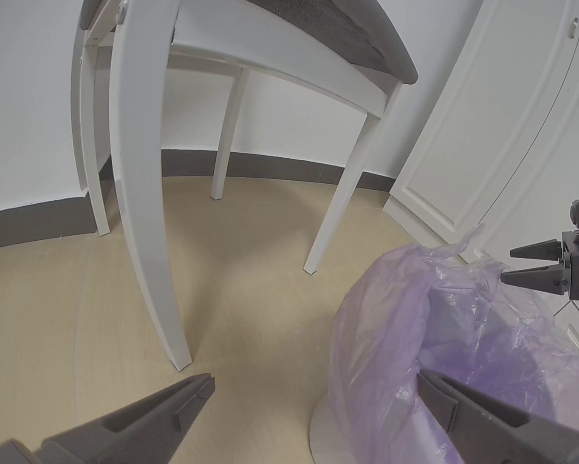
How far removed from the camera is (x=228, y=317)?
357 mm

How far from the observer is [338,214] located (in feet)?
1.360

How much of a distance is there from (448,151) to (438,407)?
0.911m

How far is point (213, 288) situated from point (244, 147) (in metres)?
0.556

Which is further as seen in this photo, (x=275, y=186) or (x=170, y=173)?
(x=275, y=186)

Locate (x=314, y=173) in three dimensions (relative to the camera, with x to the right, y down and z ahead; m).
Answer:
(0.106, -0.261, 0.971)

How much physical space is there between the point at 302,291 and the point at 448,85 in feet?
3.068

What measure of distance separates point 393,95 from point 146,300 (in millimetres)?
414

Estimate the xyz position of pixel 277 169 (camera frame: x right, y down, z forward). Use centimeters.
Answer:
(-4.9, -25.2, 88.3)

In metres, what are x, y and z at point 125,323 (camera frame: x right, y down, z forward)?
(-0.269, 0.135, 0.292)

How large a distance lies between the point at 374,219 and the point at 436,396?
0.867 metres

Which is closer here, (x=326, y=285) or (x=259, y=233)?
(x=326, y=285)

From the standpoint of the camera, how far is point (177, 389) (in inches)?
2.69

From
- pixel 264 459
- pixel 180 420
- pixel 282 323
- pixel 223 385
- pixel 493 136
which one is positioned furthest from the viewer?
pixel 493 136

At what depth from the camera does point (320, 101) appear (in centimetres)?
77.4

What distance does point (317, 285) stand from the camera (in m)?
0.478

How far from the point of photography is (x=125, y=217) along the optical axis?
130 millimetres

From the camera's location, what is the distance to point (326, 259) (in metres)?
0.566

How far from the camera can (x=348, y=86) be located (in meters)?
0.212

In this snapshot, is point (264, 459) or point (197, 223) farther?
point (197, 223)

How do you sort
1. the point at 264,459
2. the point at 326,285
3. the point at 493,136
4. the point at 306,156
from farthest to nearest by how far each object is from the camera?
the point at 306,156 → the point at 493,136 → the point at 326,285 → the point at 264,459

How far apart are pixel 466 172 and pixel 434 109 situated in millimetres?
293

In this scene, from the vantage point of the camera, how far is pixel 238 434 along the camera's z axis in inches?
8.26
